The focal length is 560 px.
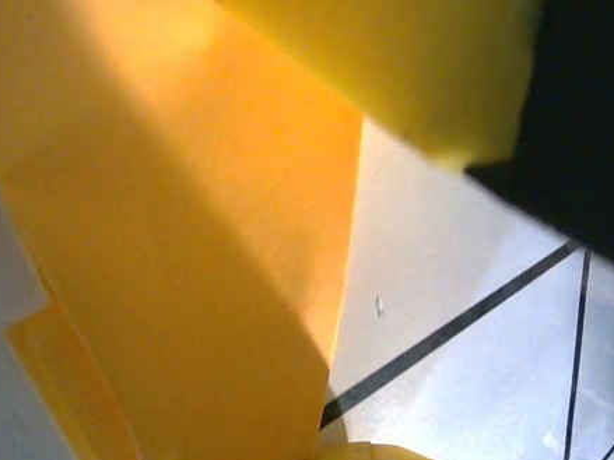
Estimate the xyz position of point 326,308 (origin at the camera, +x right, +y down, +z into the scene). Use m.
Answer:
(0.003, 0.011, 0.078)

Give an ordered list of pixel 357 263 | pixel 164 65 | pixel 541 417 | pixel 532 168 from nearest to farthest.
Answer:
pixel 532 168
pixel 164 65
pixel 357 263
pixel 541 417

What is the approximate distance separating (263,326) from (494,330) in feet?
0.199

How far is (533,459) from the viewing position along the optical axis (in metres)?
0.142

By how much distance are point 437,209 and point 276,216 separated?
0.107 ft

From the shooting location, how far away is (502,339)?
115 millimetres

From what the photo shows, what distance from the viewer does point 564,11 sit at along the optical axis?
30 mm

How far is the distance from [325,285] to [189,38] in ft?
0.117

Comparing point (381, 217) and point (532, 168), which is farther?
point (381, 217)

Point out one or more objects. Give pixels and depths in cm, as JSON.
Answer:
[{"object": "paper", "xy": [192, 283], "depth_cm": 6.4}]

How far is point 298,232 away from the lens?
0.072 metres

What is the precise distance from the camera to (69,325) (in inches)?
2.21

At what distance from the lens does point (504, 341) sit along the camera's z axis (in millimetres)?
115

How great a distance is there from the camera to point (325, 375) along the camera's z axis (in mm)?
80

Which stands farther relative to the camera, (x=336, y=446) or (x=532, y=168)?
(x=336, y=446)

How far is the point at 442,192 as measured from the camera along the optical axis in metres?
0.090

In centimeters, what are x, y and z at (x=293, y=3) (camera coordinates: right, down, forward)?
(-0.1, -1.7, 4.3)
